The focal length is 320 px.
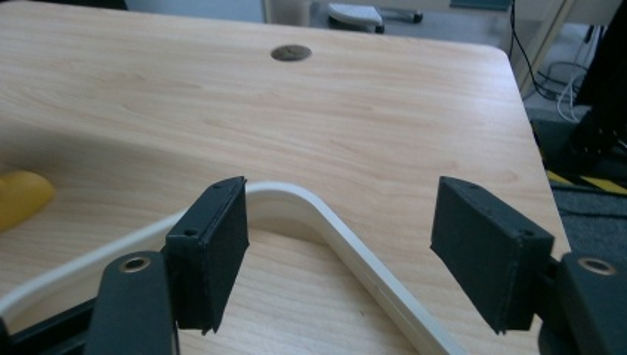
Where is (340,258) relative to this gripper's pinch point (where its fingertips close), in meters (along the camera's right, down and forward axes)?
(0.008, 0.040, 0.073)

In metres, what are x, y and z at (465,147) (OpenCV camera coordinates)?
(0.123, -0.024, 0.257)

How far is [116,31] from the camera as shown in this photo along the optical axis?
44.8cm

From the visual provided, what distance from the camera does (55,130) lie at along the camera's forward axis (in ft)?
0.92

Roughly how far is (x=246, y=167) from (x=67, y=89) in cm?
24.0

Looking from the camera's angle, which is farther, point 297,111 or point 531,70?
point 531,70

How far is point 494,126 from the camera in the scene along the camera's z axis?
27.6cm

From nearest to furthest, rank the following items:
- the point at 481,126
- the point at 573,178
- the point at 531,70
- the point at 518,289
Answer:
the point at 518,289 → the point at 481,126 → the point at 573,178 → the point at 531,70

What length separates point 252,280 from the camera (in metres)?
0.18

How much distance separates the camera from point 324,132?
0.896 ft

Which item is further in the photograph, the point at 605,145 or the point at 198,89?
the point at 605,145

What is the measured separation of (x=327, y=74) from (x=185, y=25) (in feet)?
0.83

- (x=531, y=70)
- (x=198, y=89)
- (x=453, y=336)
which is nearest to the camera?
(x=453, y=336)

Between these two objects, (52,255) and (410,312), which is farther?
(52,255)

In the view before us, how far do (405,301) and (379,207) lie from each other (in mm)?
86

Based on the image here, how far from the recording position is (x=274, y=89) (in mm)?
327

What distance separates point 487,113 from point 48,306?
0.34 meters

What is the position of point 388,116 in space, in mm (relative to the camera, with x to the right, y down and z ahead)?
(68, -55, 290)

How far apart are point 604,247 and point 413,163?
101.8cm

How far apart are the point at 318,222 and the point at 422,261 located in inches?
2.52

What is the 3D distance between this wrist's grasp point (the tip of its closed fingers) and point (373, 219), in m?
0.10

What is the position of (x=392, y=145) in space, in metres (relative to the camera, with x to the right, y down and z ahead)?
(0.065, -0.026, 0.260)

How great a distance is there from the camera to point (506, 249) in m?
0.07

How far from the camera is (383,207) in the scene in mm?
214

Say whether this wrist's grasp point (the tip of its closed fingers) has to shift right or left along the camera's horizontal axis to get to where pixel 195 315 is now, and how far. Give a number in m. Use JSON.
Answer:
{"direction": "left", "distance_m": 0.035}

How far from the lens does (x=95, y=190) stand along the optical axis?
22.9 centimetres

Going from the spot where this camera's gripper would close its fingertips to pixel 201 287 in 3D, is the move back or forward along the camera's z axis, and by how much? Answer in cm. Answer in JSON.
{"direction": "back", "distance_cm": 4.3}
